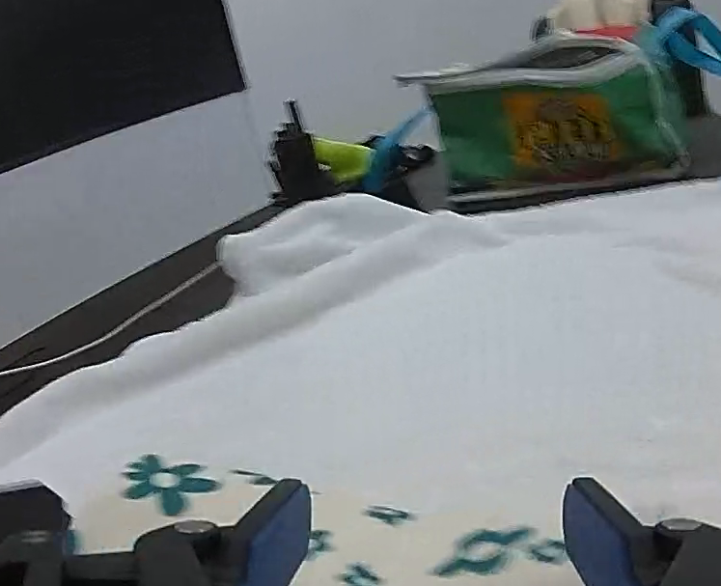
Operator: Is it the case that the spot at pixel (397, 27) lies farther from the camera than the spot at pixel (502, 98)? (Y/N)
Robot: Y
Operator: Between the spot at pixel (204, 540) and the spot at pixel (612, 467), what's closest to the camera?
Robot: the spot at pixel (204, 540)
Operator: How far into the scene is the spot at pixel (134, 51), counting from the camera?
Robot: 94.7 inches
